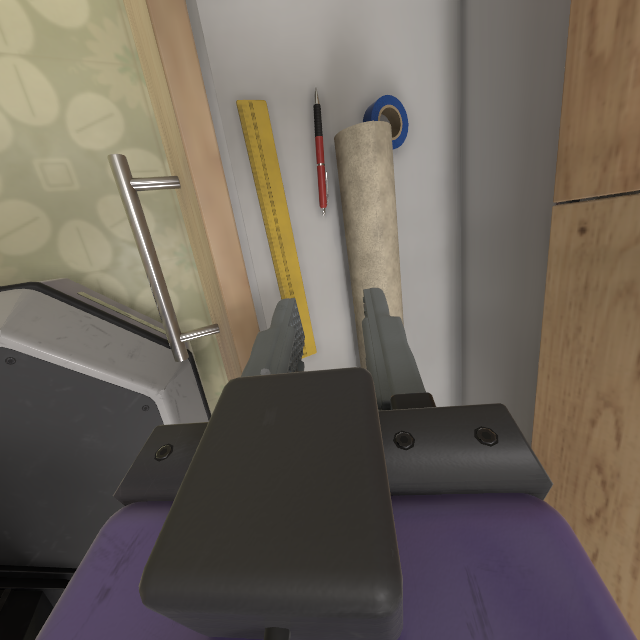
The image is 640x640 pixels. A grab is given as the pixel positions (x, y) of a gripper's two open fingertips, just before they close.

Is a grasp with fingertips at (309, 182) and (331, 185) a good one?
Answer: Yes

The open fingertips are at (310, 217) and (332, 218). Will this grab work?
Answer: No

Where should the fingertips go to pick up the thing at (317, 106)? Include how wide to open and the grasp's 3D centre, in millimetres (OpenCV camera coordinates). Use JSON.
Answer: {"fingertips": [[307, 153], [329, 156]], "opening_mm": 31, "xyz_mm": [-2, -206, 346]}

